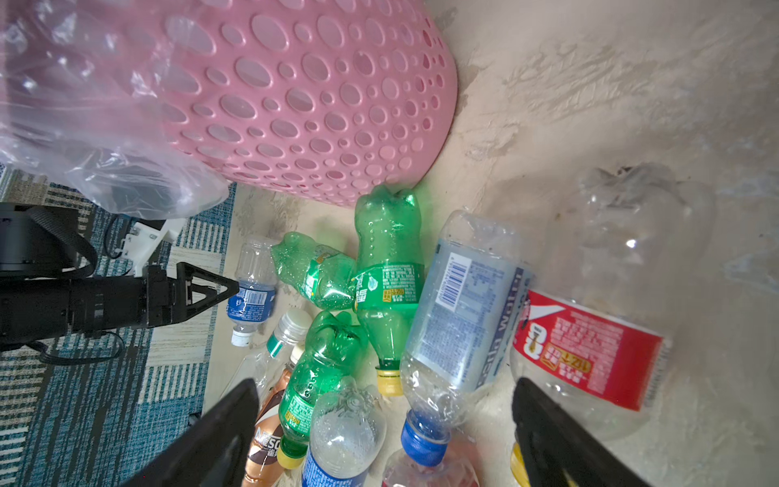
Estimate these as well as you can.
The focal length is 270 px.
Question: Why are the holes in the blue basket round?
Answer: The basket is pink, not blue.

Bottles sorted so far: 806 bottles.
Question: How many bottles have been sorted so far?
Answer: A total of 806 bottles have been sorted so far.

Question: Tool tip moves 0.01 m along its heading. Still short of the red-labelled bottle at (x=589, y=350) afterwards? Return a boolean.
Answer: true

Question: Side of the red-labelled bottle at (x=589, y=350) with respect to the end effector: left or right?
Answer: right

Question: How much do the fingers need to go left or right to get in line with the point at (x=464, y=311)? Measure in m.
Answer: 0.051 right

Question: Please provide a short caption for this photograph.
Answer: Assorted plastic bottles beside a perforated container

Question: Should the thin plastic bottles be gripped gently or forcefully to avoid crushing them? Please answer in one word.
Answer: Gently

